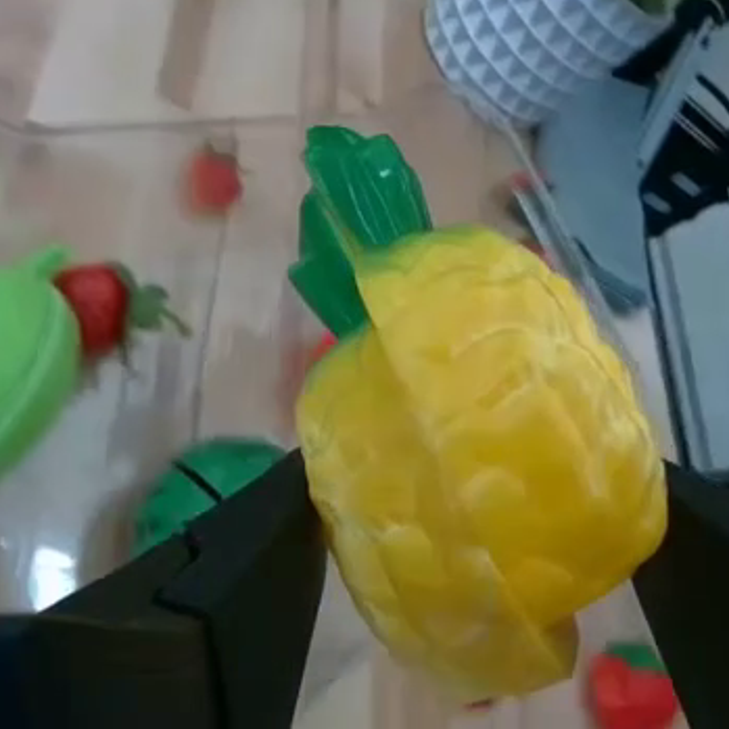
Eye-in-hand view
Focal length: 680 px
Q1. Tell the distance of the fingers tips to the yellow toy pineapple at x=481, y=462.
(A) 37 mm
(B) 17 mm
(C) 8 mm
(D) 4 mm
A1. (A)

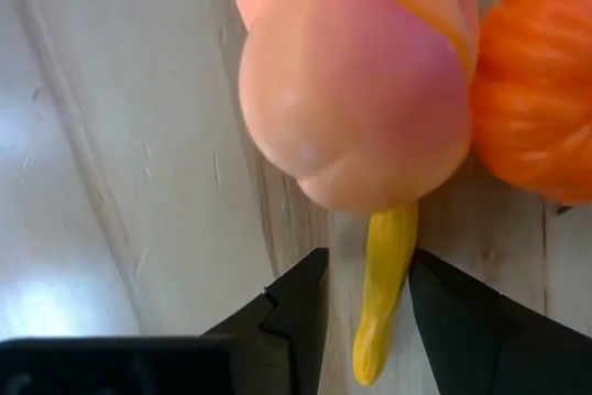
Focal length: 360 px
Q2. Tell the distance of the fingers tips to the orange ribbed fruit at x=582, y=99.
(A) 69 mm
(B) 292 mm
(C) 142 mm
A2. (A)

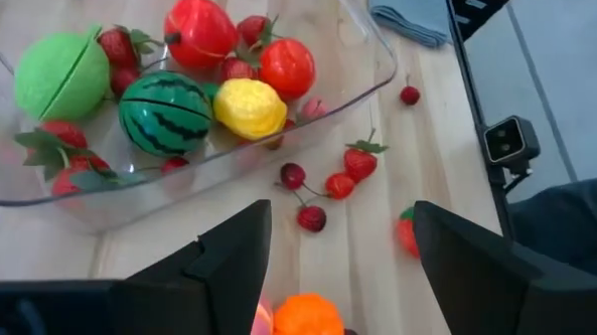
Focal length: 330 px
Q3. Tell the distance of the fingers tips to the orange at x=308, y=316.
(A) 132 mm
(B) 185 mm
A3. (A)

